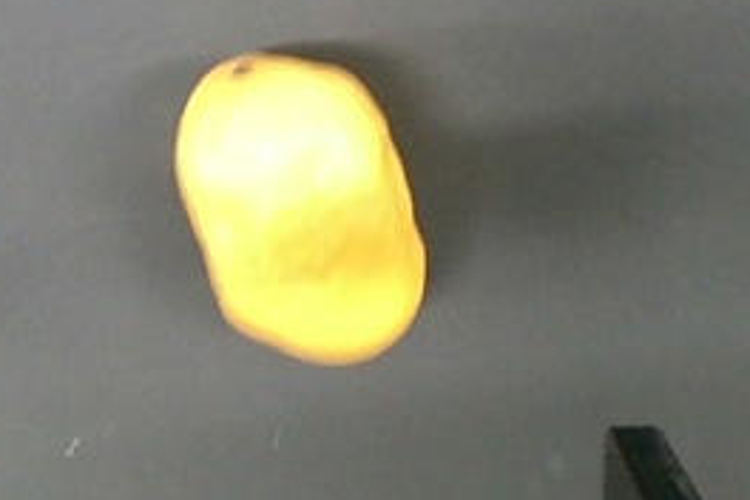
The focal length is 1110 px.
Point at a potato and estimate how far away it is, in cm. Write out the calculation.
Position in the image: (299, 205)
Opposite edges: (197, 243), (408, 173)
Size in pixels = √((408 - 197)² + (243 - 173)²) = 222 px
Real size ≈ 5.7 cm
Distance = focal length · real size / size in pixels = 1110 · 5.7 / 222 = 28.5 cm
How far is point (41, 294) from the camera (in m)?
0.337
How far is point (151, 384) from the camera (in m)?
0.349
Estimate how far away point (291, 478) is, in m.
0.362
